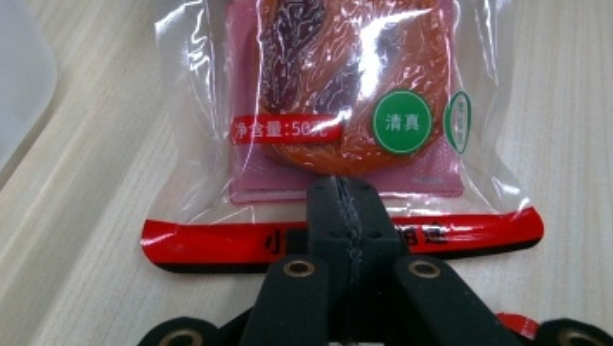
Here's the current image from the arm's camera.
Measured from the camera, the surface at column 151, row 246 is 10cm away.
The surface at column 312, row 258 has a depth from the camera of 7cm.
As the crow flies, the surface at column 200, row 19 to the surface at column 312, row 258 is 10cm.
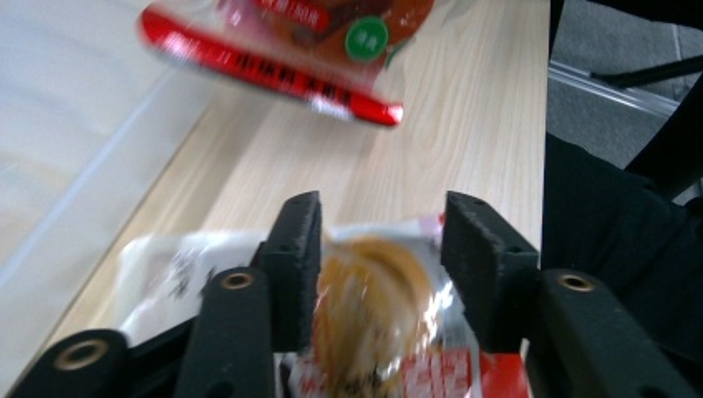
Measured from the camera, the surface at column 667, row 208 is 30cm away.
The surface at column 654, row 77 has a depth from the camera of 107cm.
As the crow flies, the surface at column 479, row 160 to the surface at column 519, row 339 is 14cm.
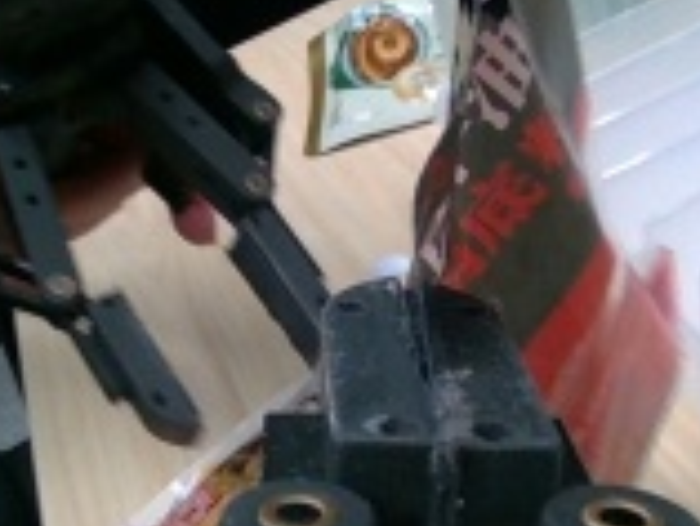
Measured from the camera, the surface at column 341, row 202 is 43cm away.
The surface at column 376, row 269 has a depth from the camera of 38cm.
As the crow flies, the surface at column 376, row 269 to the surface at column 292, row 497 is 31cm.
